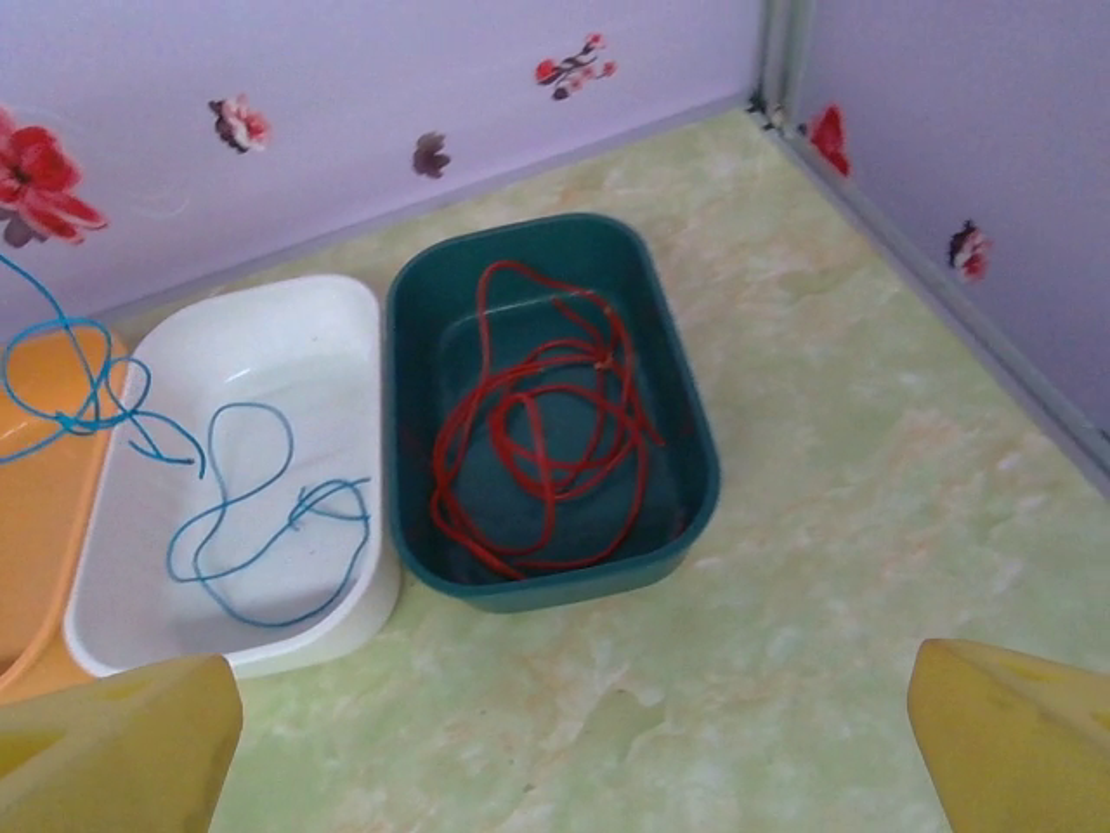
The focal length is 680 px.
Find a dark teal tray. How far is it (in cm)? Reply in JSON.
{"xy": [587, 250], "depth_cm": 45.0}
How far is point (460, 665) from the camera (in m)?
0.355
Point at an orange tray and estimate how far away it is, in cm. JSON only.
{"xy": [47, 486], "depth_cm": 45.2}
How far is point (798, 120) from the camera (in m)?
0.611
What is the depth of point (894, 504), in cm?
37.0
